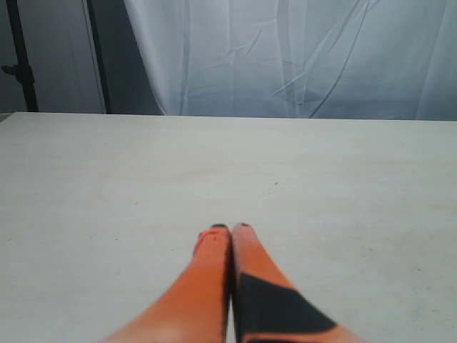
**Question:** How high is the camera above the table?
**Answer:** 27.2cm.

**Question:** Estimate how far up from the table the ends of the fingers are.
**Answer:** 18.6cm.

